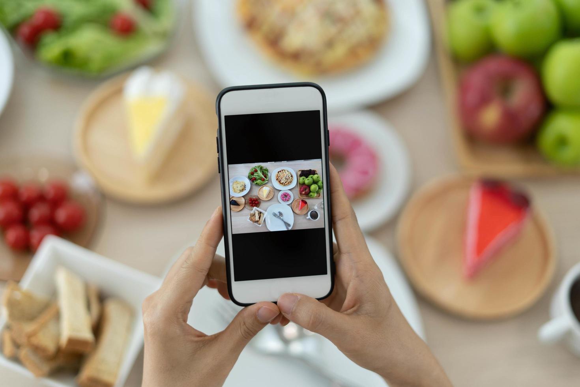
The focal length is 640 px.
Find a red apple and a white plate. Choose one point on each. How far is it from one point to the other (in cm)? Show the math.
Red apple: at (500, 100), depth: about 62.9 cm
White plate: at (387, 167), depth: about 64.6 cm
Gap across the image: about 12.6 cm
Depth gap = 64.6 - 62.9 = 1.7 cm
Distance = sqrt(gap across the image^2 + depth gap^2) = sqrt(12.6^2 + 1.7^2) = 12.7 cm
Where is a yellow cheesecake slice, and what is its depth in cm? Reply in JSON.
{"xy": [153, 117], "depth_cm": 62.8}
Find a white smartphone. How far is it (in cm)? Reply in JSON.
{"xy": [275, 190], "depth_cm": 41.8}
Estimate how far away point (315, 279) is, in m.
0.428
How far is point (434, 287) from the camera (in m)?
0.595
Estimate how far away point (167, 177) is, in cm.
63.1
